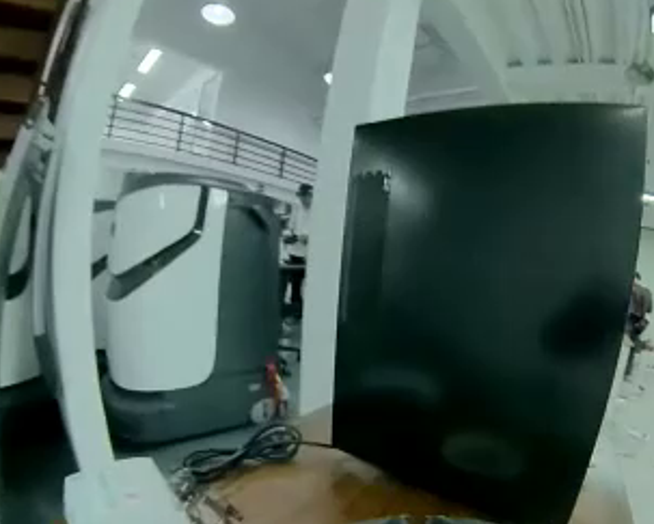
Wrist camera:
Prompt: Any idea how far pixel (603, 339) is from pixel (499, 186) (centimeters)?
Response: Straight line: 22.7 centimeters.

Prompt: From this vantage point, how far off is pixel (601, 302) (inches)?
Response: Depth: 10.8 inches.

